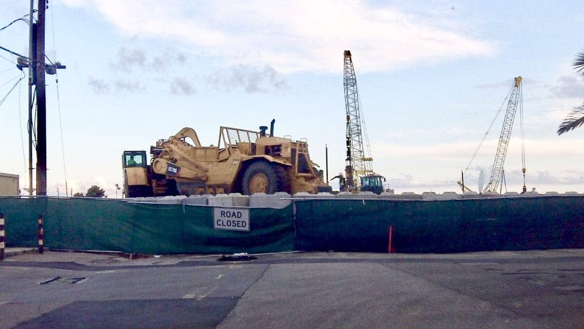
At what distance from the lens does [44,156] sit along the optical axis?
21.0m

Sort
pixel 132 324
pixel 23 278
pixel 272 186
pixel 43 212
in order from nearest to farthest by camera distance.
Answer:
pixel 132 324, pixel 23 278, pixel 43 212, pixel 272 186

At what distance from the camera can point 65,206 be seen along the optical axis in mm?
18349

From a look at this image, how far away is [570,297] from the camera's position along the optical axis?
925 cm

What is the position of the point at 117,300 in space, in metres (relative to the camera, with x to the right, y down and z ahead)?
(-2.68, 2.09, 9.80)

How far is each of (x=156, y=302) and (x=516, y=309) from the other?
513 cm

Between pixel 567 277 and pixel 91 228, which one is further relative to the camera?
pixel 91 228

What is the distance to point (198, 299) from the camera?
9.75 m

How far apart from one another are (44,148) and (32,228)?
3.78m

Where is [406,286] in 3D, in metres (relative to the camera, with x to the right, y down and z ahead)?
(1.87, 2.00, 10.36)

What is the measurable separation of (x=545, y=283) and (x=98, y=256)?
11.9m

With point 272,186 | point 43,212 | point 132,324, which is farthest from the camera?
point 272,186

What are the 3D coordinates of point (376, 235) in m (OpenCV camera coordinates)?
(2.34, 1.96, 17.51)

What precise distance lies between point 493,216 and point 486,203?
41 centimetres

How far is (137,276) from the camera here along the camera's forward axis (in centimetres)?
1283

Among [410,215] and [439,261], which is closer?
[439,261]

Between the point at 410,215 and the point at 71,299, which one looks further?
the point at 410,215

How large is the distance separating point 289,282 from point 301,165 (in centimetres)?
1289

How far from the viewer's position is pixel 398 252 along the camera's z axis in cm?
1750

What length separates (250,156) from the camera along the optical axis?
23274mm

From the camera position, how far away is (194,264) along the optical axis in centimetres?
1529

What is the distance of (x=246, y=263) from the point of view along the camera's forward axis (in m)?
15.0

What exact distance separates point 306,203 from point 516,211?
5889mm
